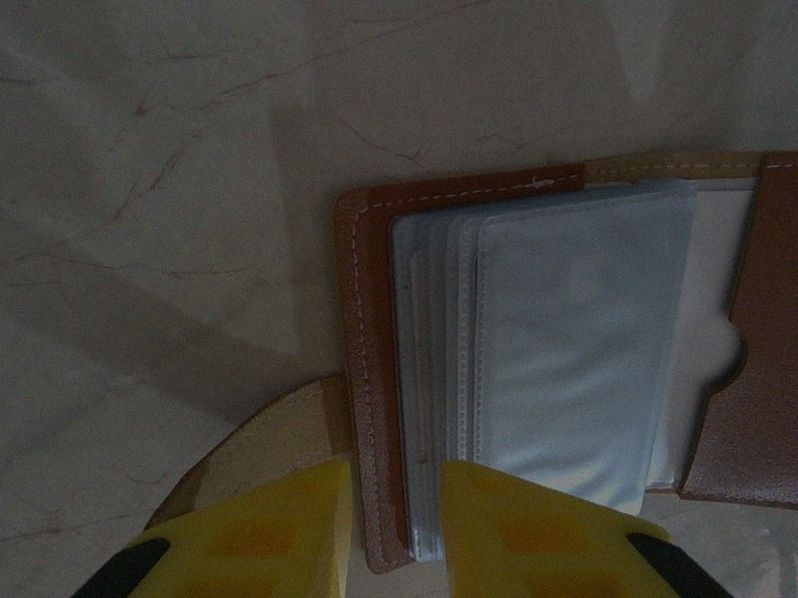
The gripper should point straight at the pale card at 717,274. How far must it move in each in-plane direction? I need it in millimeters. 81 mm to the right / 25 mm up.
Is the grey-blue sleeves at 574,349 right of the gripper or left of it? Right.
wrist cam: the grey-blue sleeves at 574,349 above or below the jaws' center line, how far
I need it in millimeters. 15 mm up.
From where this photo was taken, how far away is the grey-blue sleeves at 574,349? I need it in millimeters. Around 109 mm.
